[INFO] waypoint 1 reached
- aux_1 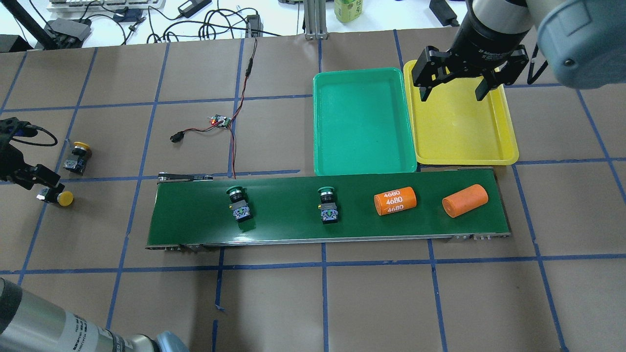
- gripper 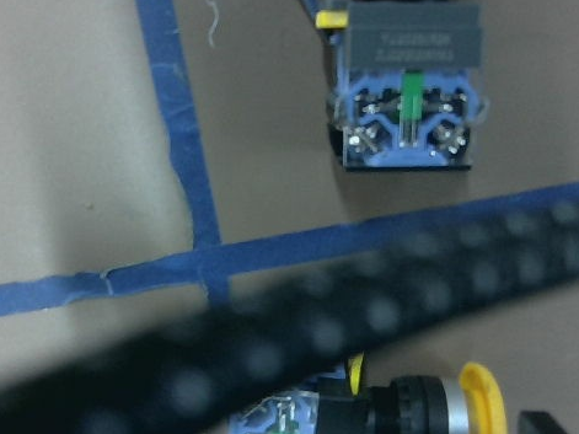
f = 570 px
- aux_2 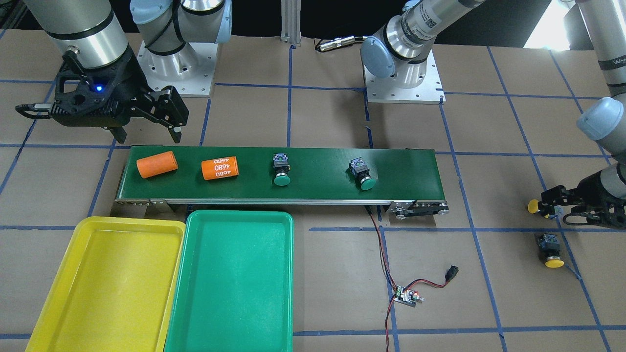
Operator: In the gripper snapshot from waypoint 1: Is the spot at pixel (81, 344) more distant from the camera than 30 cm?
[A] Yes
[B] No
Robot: [B]
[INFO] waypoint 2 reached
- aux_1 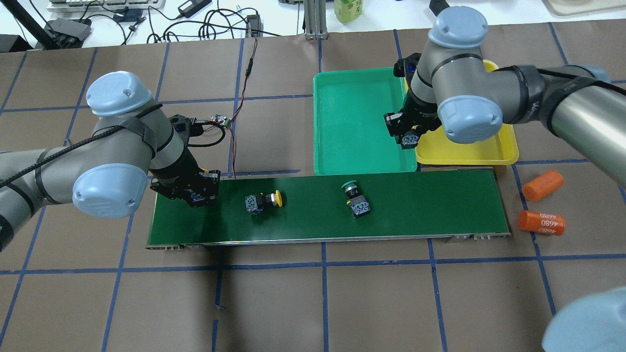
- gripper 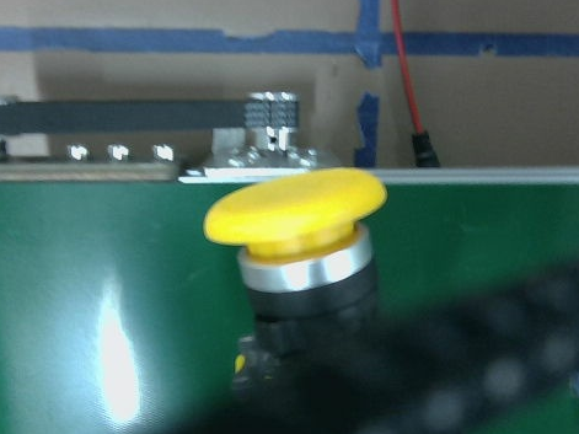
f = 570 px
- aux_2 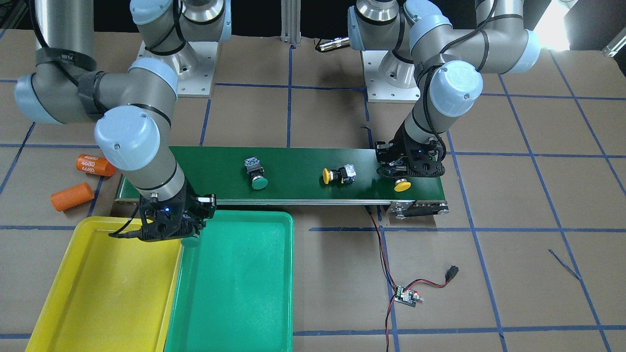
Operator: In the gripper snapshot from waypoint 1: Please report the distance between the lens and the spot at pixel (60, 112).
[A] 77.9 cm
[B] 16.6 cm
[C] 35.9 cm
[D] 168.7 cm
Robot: [B]
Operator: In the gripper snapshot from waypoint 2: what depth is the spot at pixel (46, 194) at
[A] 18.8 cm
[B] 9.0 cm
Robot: [A]
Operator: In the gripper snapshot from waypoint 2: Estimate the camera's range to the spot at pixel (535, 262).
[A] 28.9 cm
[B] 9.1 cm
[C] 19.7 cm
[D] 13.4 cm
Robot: [C]
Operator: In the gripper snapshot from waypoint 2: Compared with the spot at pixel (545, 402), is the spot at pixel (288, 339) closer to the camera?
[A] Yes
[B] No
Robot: [A]
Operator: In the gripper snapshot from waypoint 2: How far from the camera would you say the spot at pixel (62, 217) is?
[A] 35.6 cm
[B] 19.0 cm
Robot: [B]
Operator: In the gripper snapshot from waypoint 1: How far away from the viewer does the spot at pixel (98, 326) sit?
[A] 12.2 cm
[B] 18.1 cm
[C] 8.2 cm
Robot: [B]
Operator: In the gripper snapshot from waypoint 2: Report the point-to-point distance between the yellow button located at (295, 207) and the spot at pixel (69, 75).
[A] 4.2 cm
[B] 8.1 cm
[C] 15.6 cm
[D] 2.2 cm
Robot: [C]
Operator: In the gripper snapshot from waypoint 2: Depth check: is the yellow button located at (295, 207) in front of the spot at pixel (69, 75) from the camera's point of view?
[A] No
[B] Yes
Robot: [B]
